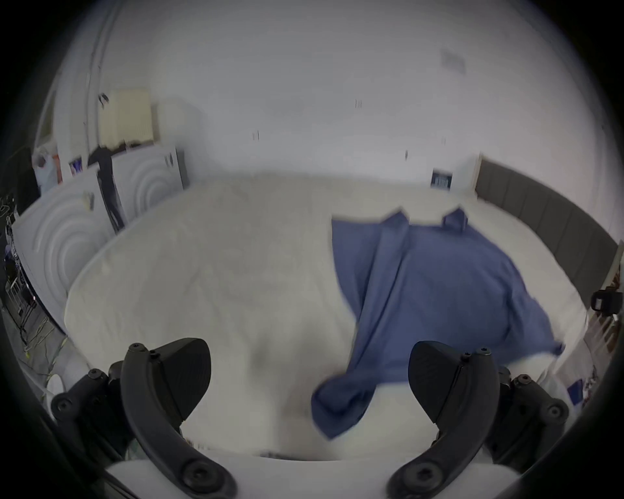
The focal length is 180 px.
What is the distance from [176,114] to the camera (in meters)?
0.896

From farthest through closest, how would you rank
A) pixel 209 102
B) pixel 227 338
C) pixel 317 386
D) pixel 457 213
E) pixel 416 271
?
pixel 209 102 → pixel 457 213 → pixel 416 271 → pixel 227 338 → pixel 317 386

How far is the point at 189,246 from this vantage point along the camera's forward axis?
420 millimetres

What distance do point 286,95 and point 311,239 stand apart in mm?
1013

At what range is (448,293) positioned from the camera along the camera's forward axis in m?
0.306

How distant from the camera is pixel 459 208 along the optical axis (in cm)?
55.3

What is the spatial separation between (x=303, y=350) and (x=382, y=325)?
0.408 feet

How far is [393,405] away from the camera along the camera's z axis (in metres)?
0.164

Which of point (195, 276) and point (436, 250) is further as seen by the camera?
point (436, 250)

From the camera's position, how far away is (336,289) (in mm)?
324

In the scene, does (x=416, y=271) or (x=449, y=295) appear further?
(x=416, y=271)

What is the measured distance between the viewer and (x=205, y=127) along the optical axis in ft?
3.203

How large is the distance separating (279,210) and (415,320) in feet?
1.650

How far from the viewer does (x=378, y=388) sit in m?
0.185

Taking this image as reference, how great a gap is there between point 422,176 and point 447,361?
1.350 metres

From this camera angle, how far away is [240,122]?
96.4cm

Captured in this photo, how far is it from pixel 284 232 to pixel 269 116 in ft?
3.084

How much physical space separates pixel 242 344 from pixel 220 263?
8.03 inches

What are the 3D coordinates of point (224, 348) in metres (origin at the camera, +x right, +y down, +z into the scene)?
(-0.127, 0.141, 0.224)

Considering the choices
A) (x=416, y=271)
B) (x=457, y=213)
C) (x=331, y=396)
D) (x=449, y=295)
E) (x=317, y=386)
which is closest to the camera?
(x=331, y=396)

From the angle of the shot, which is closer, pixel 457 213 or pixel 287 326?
pixel 287 326

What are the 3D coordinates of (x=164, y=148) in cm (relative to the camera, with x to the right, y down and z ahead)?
(-96.5, -66.8, 83.1)

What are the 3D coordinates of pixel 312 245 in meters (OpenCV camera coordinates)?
(0.000, -0.012, 0.431)
